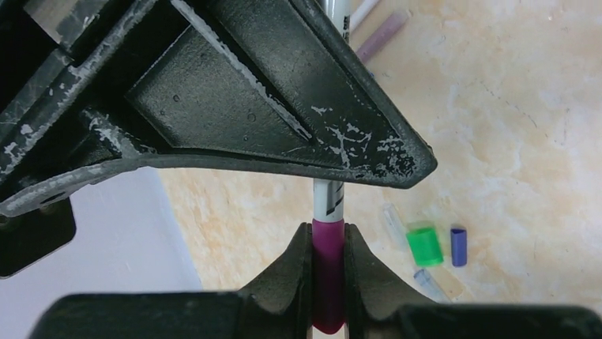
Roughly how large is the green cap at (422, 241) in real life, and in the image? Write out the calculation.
Actual span ≈ 3.3 cm
Edges: (419, 229), (429, 265)
Span in the image = √((429 - 419)² + (265 - 229)²) = 37 px
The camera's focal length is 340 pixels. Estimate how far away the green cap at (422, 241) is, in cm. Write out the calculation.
Distance = focal length · actual span / span in the image = 340 · 3.3 / 37 = 30.3 cm
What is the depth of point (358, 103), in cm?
9.4
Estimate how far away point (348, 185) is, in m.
0.340
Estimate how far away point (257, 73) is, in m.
0.090
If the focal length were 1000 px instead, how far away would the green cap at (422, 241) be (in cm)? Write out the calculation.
Distance = focal length · actual span / span in the image = 1000 · 3.3 / 37 = 89.2 cm
